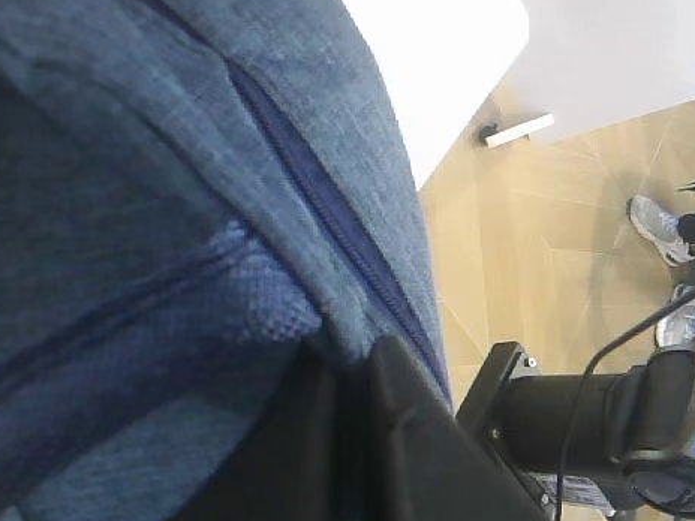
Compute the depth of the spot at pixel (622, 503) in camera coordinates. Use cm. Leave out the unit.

52.6

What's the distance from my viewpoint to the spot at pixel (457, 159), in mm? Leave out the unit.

1843

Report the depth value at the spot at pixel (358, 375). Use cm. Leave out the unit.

10.4

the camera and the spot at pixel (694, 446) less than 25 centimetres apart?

no

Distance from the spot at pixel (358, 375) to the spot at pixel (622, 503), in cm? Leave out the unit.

48.4

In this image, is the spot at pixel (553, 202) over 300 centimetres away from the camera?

no

